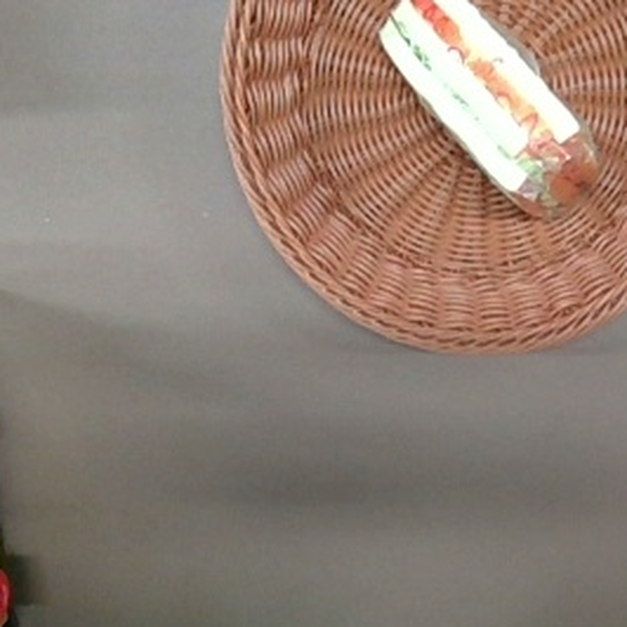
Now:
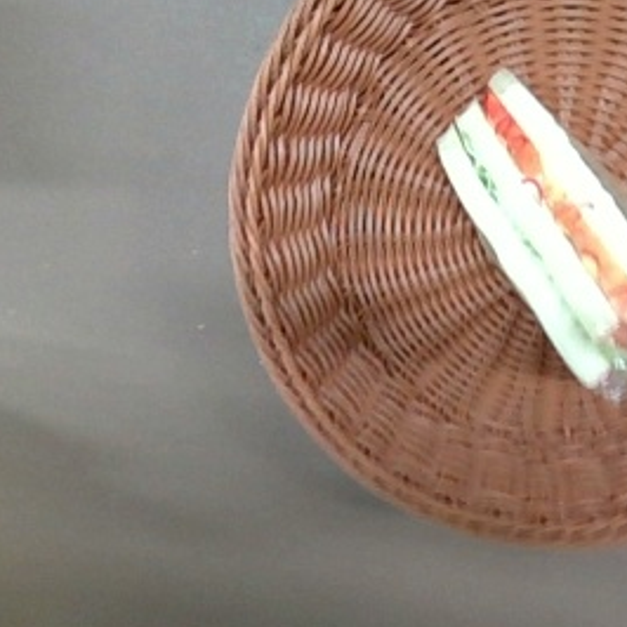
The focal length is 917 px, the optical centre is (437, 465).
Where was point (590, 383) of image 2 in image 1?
[516, 195]
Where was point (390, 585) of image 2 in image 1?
[382, 417]
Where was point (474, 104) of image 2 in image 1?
out of view
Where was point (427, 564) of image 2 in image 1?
[411, 395]
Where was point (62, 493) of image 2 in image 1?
[104, 372]
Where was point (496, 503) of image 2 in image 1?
[459, 324]
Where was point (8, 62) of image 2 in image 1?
[25, 8]
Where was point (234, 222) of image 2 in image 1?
[226, 112]
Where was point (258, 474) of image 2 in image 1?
[264, 335]
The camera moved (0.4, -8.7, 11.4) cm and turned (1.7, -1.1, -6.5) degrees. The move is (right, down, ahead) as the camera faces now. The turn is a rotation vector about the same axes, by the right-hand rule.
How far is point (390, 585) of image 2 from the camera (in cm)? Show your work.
In image 1: (382, 417)
Lens distortion: small
Without the rotation = (382, 417) rotated by (-1.7, 1.1, 6.5) degrees = (404, 439)
Parallax in y = 439 − 585 = -146 px
Pixels from centre = 439 − 465 = -26 px
Depth = (focal length × move down − pixels from centre × move ahead) ÷ parallax = (917 × (-8.7) − (-26) × 11.4) ÷ (-146) = (-7977.9 − (-296.4)) ÷ (-146) = -7681.5 ÷ (-146) = 52.6 cm
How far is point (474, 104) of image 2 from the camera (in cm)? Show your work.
In image 1: out of view, so can't triangulate
Estimated depth ≈ 40.3 cm
